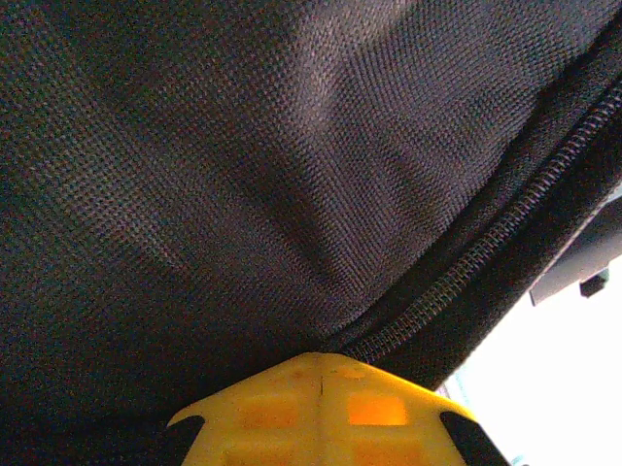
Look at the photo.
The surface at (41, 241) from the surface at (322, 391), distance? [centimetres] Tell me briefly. The estimated distance from the surface at (322, 391) to the surface at (41, 241) is 5.6 centimetres.
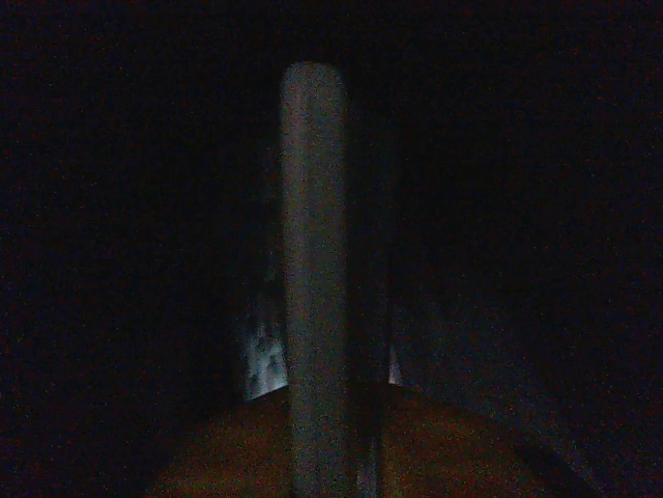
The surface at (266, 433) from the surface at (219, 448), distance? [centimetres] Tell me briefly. The estimated distance from the surface at (219, 448) to the surface at (266, 433) is 0.9 centimetres.
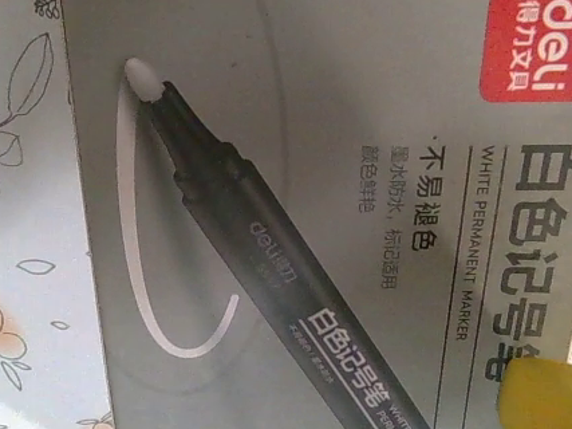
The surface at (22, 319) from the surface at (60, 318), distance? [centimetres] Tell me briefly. The estimated distance from the surface at (60, 318) to the surface at (22, 319) is 1.1 centimetres.
